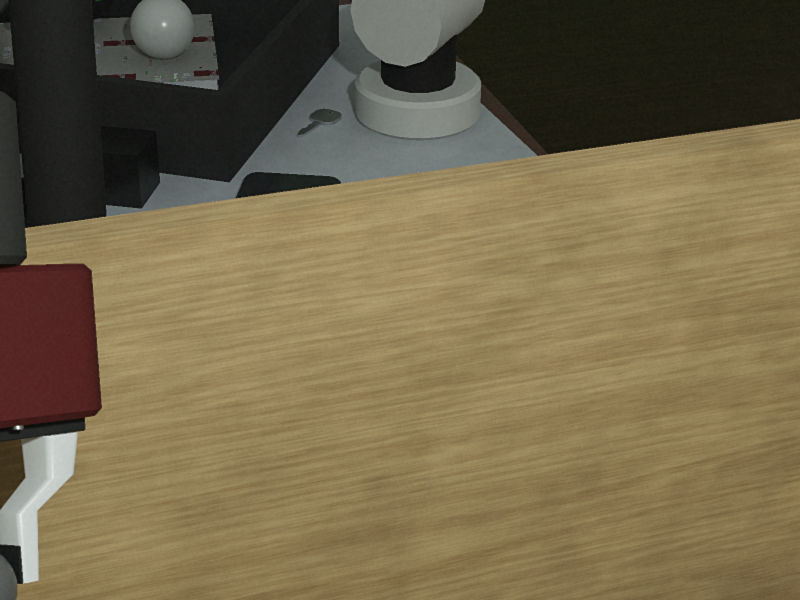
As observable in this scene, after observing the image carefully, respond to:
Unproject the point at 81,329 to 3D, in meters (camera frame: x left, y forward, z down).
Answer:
(0.129, 0.605, 0.012)

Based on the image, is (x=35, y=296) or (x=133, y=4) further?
(x=133, y=4)

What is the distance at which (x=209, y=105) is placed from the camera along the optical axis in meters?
1.171

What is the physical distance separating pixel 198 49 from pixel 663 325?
67.1cm

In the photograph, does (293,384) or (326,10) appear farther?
(326,10)

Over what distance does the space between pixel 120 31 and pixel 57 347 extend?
2.802ft

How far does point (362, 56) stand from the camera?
4.683 ft

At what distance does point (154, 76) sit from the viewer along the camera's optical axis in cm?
130.9

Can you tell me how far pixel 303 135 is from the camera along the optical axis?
1274mm

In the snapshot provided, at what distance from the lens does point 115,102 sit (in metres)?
1.193

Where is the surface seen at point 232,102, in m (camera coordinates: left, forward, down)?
(0.132, 1.182, -0.156)

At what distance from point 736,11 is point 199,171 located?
2.721m

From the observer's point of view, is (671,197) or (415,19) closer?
(671,197)

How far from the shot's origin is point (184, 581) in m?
0.813

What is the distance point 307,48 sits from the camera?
1352mm

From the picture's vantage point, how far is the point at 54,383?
0.593 metres

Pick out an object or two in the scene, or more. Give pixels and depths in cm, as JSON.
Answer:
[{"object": "key", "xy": [320, 119], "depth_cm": 129.8}]

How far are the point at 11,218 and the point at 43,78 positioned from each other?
282 millimetres
